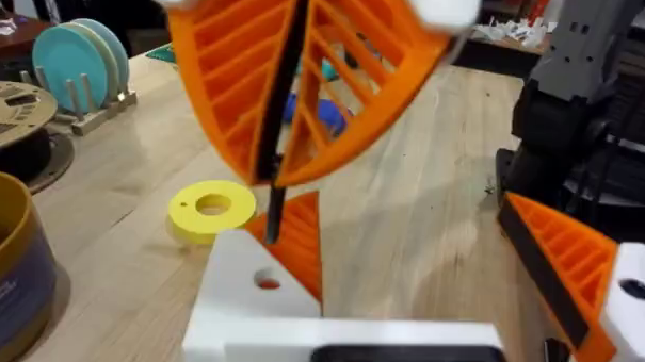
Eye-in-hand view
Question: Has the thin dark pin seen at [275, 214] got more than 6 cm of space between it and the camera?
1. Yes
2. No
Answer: 1

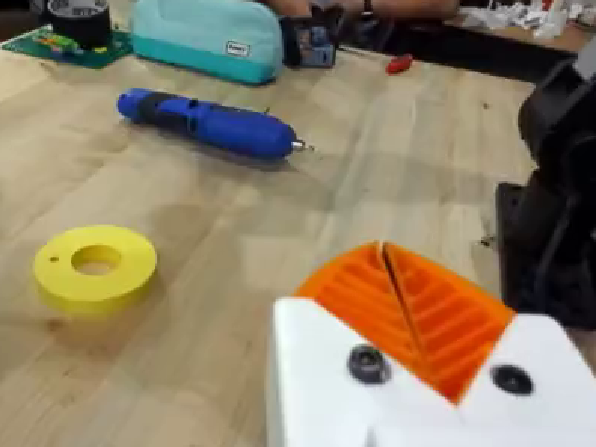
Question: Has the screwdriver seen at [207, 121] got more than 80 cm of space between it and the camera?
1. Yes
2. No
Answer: 2

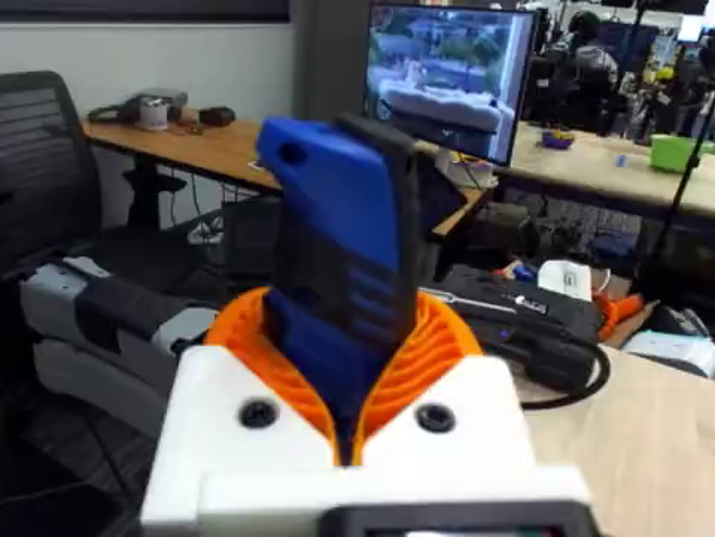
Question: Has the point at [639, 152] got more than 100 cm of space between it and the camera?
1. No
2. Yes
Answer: 2

